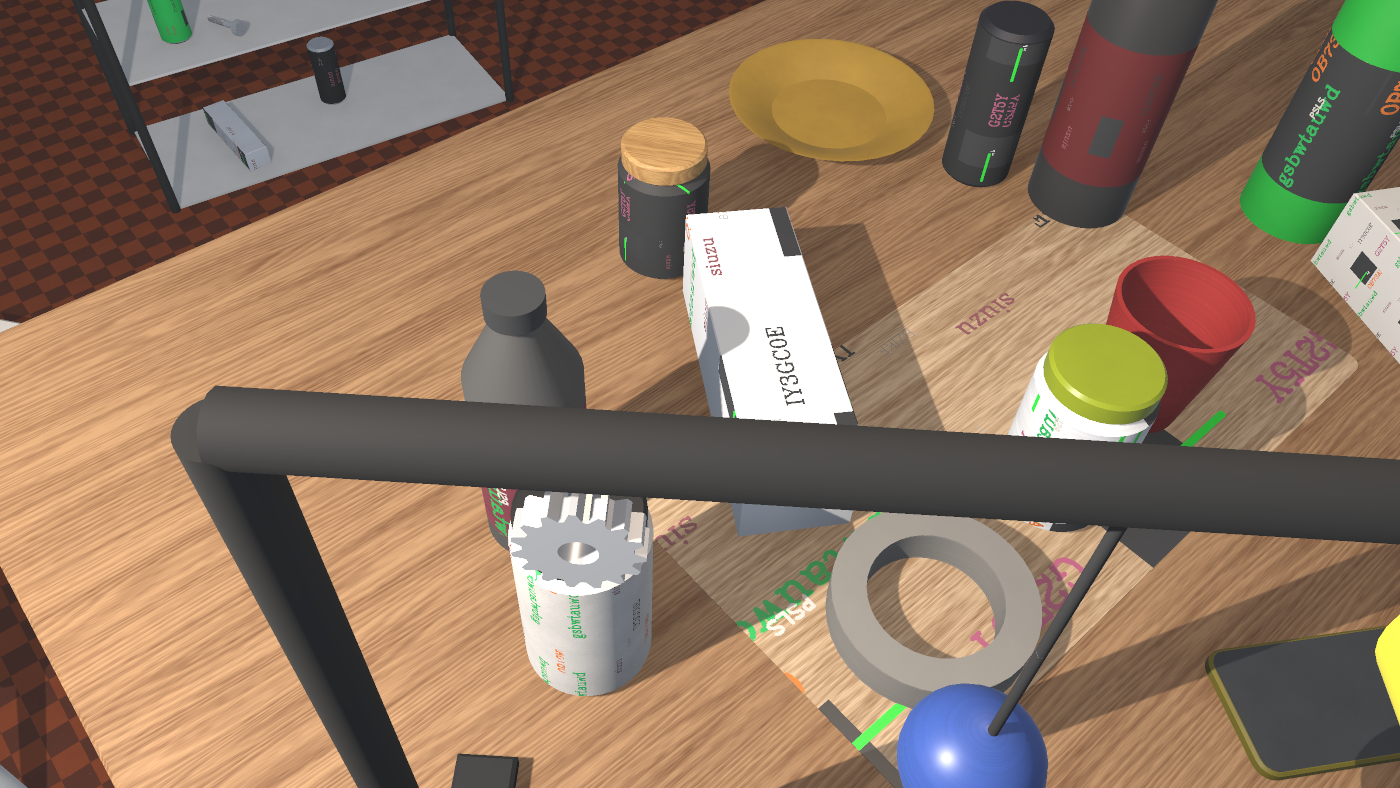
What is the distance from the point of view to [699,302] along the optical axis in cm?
69.8

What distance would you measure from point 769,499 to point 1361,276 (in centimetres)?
73.6

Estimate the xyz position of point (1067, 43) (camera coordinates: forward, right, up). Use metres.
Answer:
(0.998, 0.335, 0.320)

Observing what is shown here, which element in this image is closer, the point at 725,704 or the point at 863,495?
the point at 863,495

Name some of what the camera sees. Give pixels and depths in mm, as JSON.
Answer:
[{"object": "ball", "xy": [966, 745], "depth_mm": 301}]

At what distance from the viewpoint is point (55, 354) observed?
2.331 feet

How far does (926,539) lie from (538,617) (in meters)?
0.233

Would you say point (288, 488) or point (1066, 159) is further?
point (1066, 159)

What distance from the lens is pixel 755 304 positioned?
66.7 centimetres

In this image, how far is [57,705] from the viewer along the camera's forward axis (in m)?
1.464

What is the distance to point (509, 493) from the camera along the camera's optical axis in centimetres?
58.1

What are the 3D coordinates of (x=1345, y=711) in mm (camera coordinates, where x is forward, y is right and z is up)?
(580, 342, -168)

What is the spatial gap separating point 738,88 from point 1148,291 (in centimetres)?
37.6

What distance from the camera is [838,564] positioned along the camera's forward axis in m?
0.606

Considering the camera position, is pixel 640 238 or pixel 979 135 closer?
pixel 640 238

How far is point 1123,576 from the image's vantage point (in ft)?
2.089

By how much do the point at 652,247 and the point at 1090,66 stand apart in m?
0.324

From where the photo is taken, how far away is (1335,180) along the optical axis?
787 millimetres
